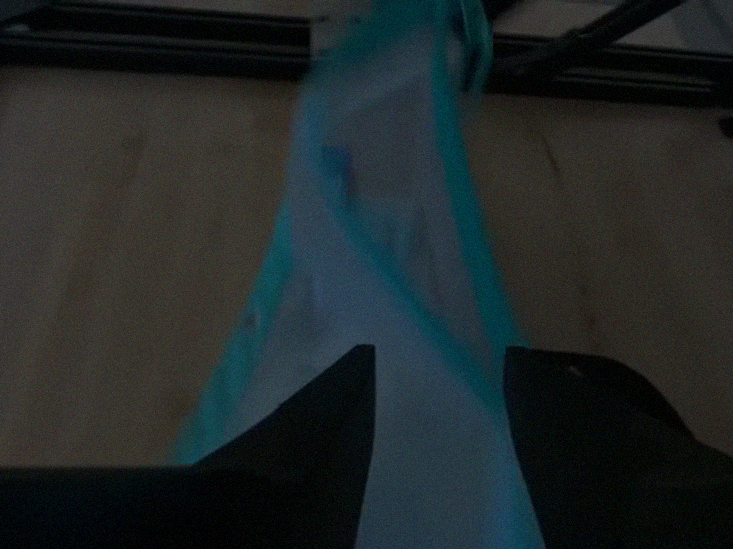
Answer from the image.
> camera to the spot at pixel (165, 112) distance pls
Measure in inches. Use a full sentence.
The camera sees the spot at pixel (165, 112) at a depth of 17.7 inches.
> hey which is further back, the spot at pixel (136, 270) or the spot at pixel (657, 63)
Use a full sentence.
Comparing the spot at pixel (136, 270) with the spot at pixel (657, 63), the object at greater depth is the spot at pixel (657, 63).
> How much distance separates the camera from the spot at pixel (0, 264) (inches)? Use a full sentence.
The range from the camera to the spot at pixel (0, 264) is 14.2 inches.
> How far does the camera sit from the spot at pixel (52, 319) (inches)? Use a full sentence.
In camera coordinates, the spot at pixel (52, 319) has a depth of 13.5 inches.
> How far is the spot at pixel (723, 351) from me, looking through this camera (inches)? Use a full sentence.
Looking through the camera, the spot at pixel (723, 351) is about 14.0 inches away.
